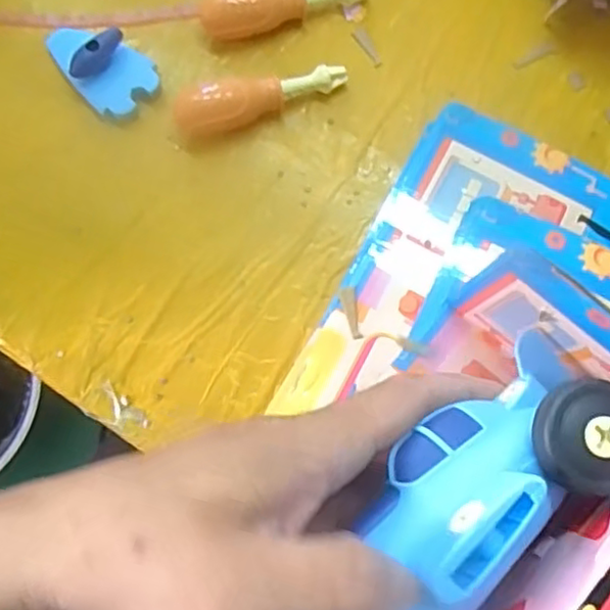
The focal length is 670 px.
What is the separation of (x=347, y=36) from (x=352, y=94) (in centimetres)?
3.6

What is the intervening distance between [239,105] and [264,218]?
0.06 m

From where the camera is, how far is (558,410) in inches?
8.29

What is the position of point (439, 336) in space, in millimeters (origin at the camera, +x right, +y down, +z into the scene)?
(59, 14, 289)

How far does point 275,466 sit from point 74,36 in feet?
0.97

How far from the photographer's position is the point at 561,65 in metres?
0.39

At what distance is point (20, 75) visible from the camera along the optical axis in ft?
1.25

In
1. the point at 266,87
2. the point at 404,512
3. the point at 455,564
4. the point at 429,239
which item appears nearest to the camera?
the point at 455,564

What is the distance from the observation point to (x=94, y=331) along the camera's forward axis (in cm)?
35.3

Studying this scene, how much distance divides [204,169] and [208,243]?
43 mm

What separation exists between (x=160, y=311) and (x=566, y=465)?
22.2cm

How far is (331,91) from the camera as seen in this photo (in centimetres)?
38.2

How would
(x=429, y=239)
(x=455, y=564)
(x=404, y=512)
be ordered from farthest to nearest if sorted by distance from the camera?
(x=429, y=239) → (x=404, y=512) → (x=455, y=564)

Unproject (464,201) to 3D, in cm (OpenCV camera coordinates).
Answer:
(7.9, -5.1, 33.3)

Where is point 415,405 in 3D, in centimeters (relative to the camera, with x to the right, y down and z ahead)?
(3.8, 3.4, 22.6)

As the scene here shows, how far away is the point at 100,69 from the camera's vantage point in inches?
14.62

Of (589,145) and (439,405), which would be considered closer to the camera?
(439,405)

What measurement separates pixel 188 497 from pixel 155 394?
0.17 meters

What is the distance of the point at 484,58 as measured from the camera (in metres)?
0.39

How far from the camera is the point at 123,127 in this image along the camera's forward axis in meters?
0.38

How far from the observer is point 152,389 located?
0.35 metres

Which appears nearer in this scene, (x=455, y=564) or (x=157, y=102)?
(x=455, y=564)
